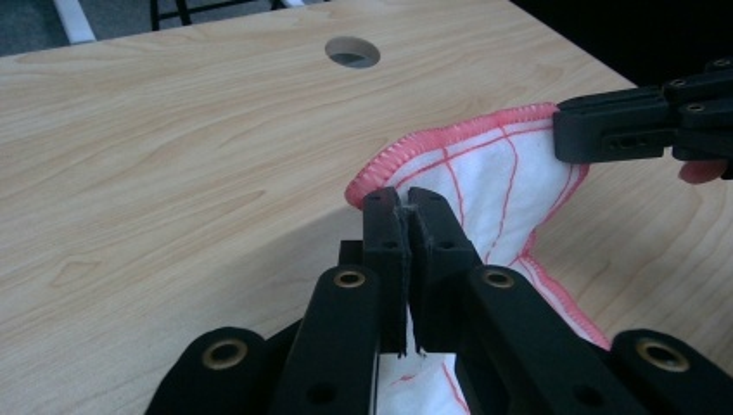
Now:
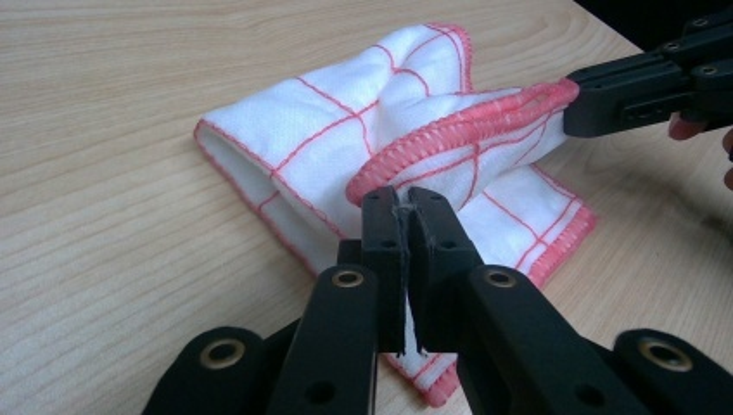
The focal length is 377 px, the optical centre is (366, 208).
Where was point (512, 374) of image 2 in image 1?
on the gripper
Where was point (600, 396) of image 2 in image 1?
on the gripper
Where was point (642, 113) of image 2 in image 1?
moved
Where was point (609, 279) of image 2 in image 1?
out of view
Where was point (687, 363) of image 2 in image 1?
on the gripper
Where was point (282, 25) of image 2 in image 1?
hidden
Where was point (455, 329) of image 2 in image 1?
on the gripper
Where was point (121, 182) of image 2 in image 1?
out of view
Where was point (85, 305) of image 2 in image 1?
out of view
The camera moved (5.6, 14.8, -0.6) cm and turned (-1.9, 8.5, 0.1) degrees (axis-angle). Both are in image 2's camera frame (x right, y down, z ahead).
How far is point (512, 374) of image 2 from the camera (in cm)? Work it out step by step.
Same point in image 1: it moves with the camera, so can't triangulate
Depth ≈ 5.2 cm
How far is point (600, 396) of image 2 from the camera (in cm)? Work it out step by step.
Same point in image 1: it moves with the camera, so can't triangulate
Depth ≈ 4.5 cm
